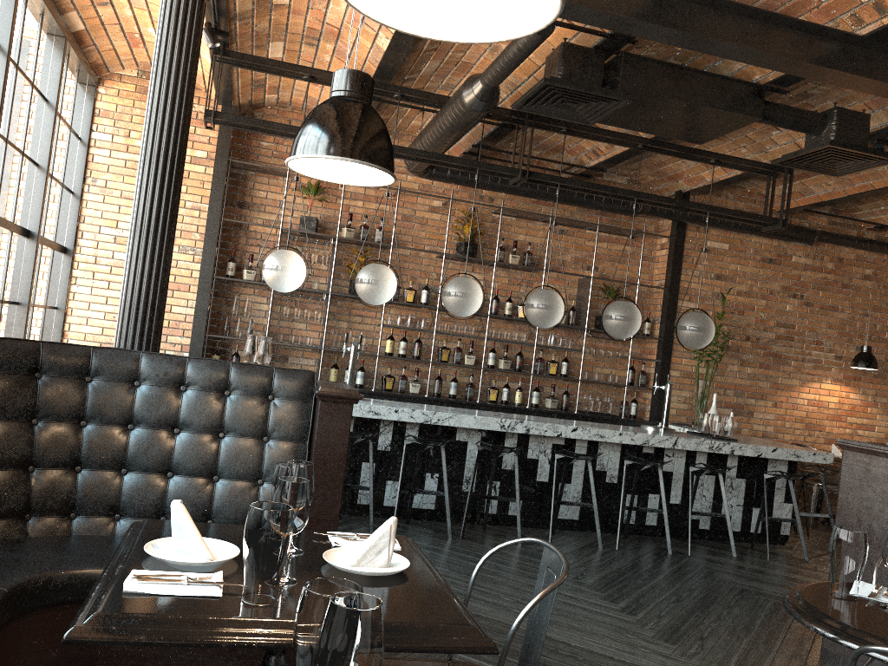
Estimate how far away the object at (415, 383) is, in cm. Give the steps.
Edges: (417, 368), (416, 394)
Real size: about 28.2 cm
Apparent size = sqrt((417 - 416)^2 + (394 - 368)^2) = 26 px
Focal length: about 770 px
Distance = focal length * real size / apparent size = 770 * 28.2 / 26 = 835.2 cm
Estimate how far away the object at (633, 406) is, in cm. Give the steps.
Edges: (634, 396), (632, 419)
Real size: about 25.4 cm
Apparent size = sqrt((634 - 632)^2 + (419 - 396)^2) = 23 px
Distance = focal length * real size / apparent size = 770 * 25.4 / 23 = 850.3 cm
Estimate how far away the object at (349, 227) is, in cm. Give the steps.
Edges: (351, 212), (346, 238)
Real size: about 28.0 cm
Apparent size = sqrt((351 - 346)^2 + (238 - 212)^2) = 26 px
Distance = focal length * real size / apparent size = 770 * 28.0 / 26 = 829.2 cm
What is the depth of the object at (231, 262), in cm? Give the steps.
Edges: (233, 250), (230, 277)
Real size: about 27.5 cm
Apparent size = sqrt((233 - 230)^2 + (277 - 250)^2) = 27 px
Distance = focal length * real size / apparent size = 770 * 27.5 / 27 = 784.3 cm
